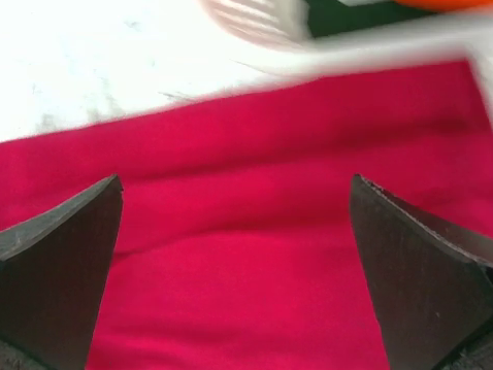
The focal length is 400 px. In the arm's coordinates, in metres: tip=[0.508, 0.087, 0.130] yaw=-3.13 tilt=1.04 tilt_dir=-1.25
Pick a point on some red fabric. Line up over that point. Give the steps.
Red fabric: at (235, 280)
Going straight down, the gripper lands at: (315, 181)
Gap right in the picture ≈ -0.057 m
Gap up in the picture ≈ -0.065 m
Picture right, in the arm's axes = (cos(yaw), sin(yaw)) = (cos(-3.13), sin(-3.13)) = (-1.000, -0.012)
Picture up, in the arm's axes = (-sin(yaw), cos(yaw)) = (0.012, -1.000)
Move = gap right × picture right + gap up × picture up = -0.057 × (-1.000, -0.012) + (-0.065) × (0.012, -1.000) = (0.056, 0.066) m
New position = tip + move = (0.508, 0.087) + (0.056, 0.066) = (0.564, 0.153) m
Distance to move = √(0.056² + 0.066²) = 0.087 m
Lined up to begin with (within 0.02 m)? 0.087 ≥ 0.02, so no
